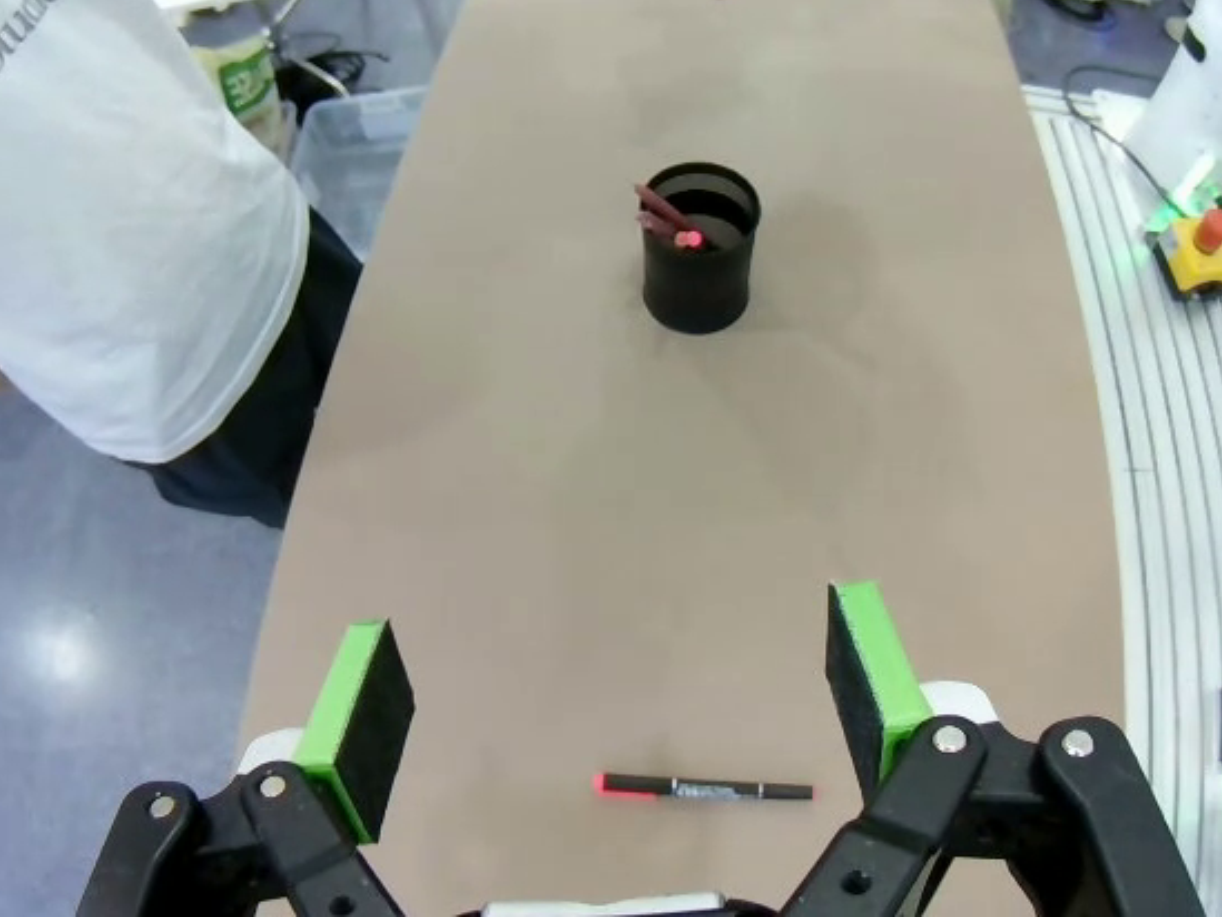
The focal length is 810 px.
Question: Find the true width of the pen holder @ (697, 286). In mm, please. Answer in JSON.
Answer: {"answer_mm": 73}

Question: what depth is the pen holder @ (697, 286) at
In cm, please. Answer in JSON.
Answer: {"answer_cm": 54.6}

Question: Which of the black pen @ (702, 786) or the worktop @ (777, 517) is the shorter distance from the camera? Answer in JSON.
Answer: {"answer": "black pen"}

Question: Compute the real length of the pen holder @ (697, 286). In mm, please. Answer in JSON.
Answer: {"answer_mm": 125}

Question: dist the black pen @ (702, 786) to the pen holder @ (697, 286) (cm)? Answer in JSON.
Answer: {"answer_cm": 32.5}

